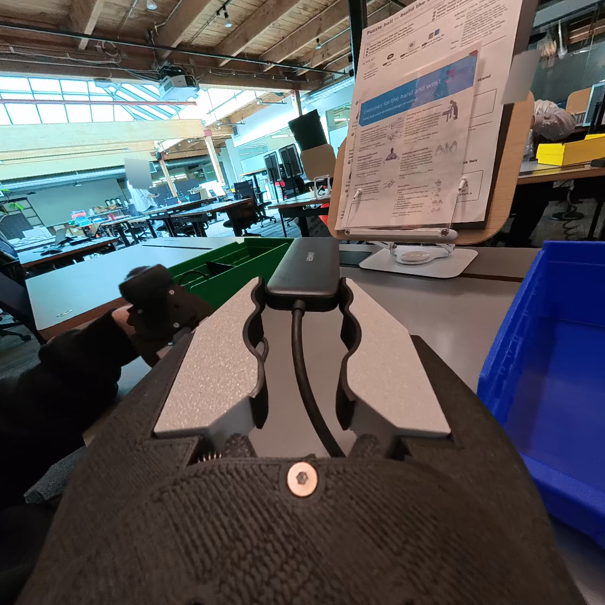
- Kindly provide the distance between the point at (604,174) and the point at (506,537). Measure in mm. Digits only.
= 1721
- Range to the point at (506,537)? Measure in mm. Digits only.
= 43
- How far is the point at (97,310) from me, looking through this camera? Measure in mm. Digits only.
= 715
